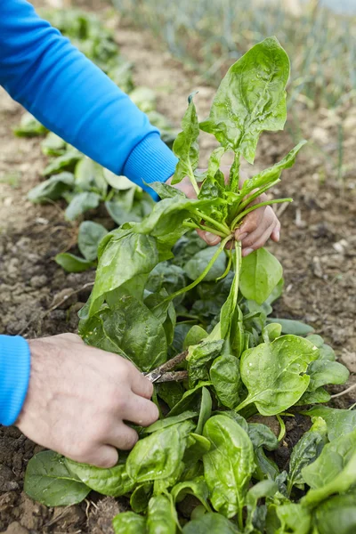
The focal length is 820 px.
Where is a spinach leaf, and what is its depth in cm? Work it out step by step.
Pixel: (250, 99)
Opposite edges: (227, 149), (277, 40)
Size in pixels = sqrt((277 - 227)**2 + (149 - 40)**2) = 120 px
Actual size ~ 14.0 cm
Depth = focal length * actual size / size in pixels = 820 * 14.0 / 120 = 95.7 cm
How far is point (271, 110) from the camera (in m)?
0.954
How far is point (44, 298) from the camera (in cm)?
119.7
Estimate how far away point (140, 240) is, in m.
0.874
